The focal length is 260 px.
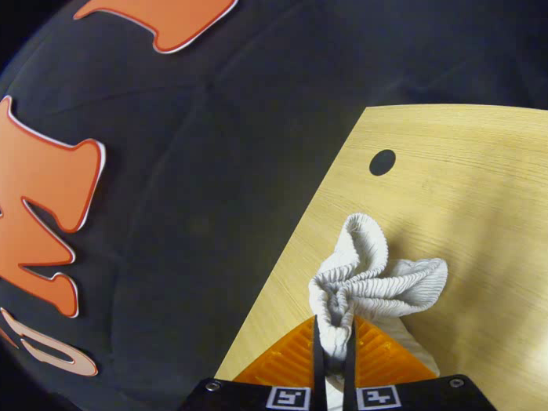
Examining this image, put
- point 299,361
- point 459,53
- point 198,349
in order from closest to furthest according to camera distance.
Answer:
point 299,361
point 459,53
point 198,349

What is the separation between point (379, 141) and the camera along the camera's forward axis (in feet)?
1.579

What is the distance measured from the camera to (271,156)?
1.690ft

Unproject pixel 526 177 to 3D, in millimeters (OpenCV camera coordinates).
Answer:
(303, -44, 188)

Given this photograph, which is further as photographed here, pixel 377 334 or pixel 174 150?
pixel 174 150

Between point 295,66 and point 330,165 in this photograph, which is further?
point 330,165

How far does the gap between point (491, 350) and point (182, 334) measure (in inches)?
26.46

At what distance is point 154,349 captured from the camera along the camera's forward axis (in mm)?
527

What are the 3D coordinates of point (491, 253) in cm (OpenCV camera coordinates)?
(23.8, 6.2, 19.6)

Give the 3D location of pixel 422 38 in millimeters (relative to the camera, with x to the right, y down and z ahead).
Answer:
(327, -476, 402)

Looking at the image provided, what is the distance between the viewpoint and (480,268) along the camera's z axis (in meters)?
0.199

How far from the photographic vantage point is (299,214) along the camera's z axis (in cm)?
60.5

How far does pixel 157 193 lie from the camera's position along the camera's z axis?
1.426ft

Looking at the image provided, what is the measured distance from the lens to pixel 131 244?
44.2 cm

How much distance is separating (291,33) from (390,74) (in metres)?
0.301

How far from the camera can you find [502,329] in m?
0.140

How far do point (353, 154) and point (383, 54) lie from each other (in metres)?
0.317

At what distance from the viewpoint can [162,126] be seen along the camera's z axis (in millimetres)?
388

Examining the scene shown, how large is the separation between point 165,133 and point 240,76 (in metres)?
0.176

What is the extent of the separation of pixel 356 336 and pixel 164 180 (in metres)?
0.428

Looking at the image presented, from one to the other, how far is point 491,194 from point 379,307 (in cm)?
23.7

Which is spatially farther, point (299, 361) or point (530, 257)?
point (530, 257)

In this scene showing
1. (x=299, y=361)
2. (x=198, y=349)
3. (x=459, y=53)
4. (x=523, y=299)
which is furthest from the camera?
(x=198, y=349)
